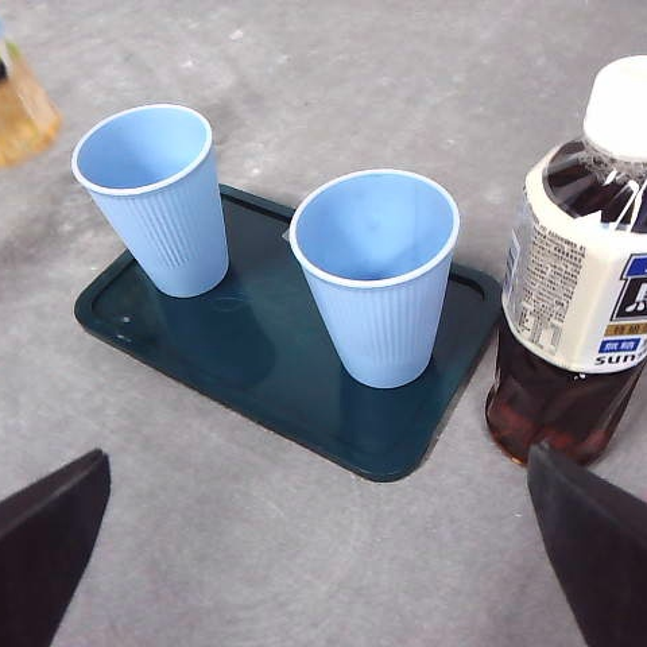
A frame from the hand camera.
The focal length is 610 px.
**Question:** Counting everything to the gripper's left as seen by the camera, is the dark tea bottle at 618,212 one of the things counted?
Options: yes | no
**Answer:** no

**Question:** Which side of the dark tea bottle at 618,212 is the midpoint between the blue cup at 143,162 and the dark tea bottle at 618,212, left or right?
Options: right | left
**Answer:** left

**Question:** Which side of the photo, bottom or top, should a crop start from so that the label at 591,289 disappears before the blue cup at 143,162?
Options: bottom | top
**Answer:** bottom

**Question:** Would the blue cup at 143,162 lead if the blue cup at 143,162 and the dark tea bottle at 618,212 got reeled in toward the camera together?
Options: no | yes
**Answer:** no

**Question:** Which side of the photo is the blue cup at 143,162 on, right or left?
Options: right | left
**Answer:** left

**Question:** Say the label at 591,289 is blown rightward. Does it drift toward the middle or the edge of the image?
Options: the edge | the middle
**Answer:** the edge

